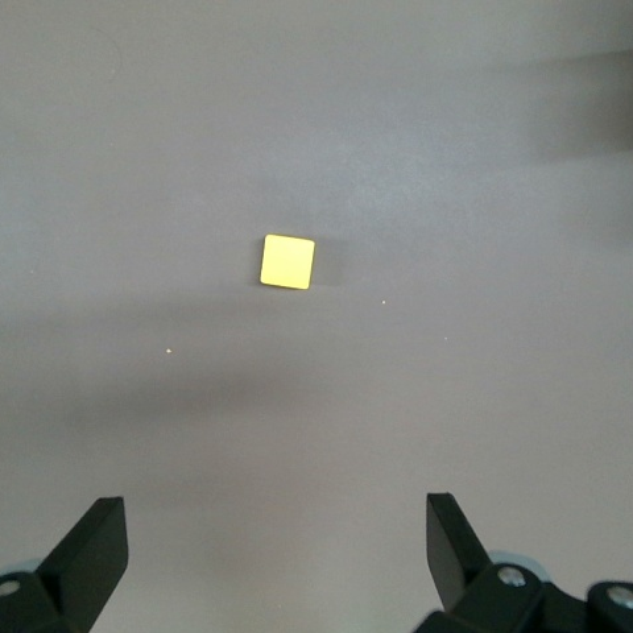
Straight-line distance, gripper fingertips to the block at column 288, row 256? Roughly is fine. roughly 15 in
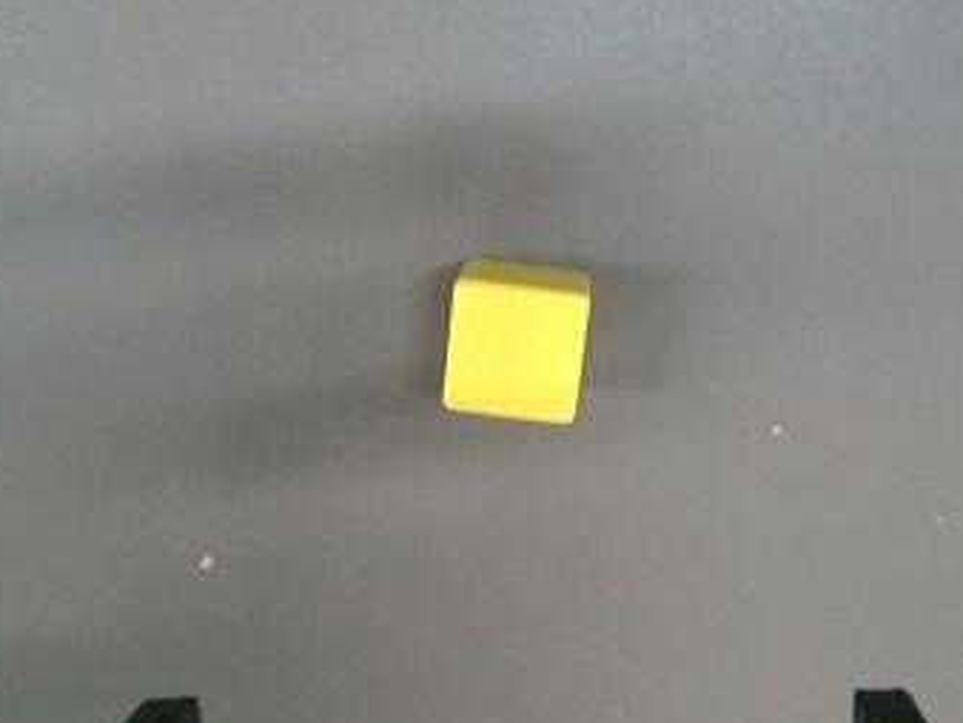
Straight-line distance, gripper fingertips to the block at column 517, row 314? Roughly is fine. roughly 10 in
